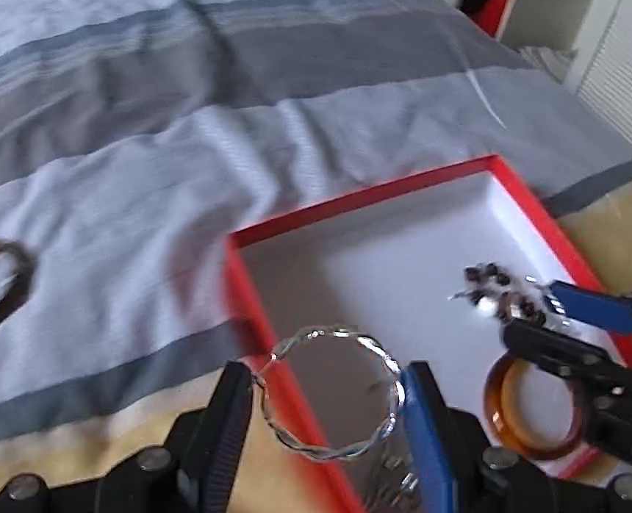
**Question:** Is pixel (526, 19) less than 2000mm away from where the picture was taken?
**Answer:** yes

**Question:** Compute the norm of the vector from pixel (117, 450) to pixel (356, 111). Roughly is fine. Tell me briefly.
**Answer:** Estimated: 319mm.

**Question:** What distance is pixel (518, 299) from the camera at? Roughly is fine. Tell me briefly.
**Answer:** Roughly 279mm.

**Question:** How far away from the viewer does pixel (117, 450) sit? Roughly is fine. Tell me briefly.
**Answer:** Around 199mm.

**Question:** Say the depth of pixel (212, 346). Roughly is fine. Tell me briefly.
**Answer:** Close to 237mm.

